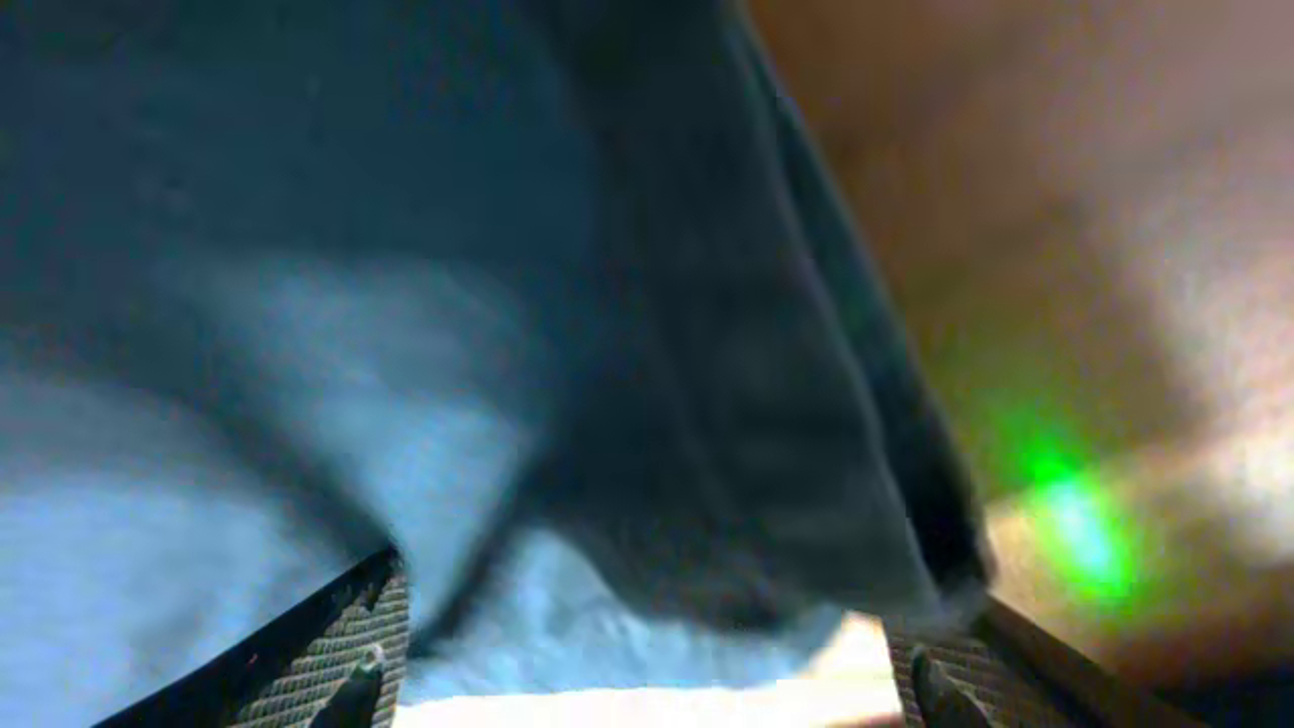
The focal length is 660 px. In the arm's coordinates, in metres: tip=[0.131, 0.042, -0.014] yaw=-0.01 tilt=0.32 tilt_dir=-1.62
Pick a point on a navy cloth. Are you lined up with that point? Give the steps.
Navy cloth: pixel (668, 385)
Where the gripper would land: (639, 594)
Error right in the picture ≈ 0.004 m
Error up in the picture ≈ 0.040 m
Picture right, in the arm's axes = (cos(yaw), sin(yaw)) = (cos(-0.01), sin(-0.01)) = (1.000, -0.010)
Picture up, in the arm's axes = (-sin(yaw), cos(yaw)) = (0.010, 1.000)
Move = error right * picture right + error up * picture up = 0.004 * (1.000, -0.010) + 0.040 * (0.010, 1.000) = (0.004, 0.040) m
Target = tip + move = (0.131, 0.042) + (0.004, 0.040) = (0.135, 0.082) m
Length of the move = sqrt(0.004^2 + 0.040^2) = 0.040 m
Lined up (within 0.02 m)? 0.040 >= 0.02, so no
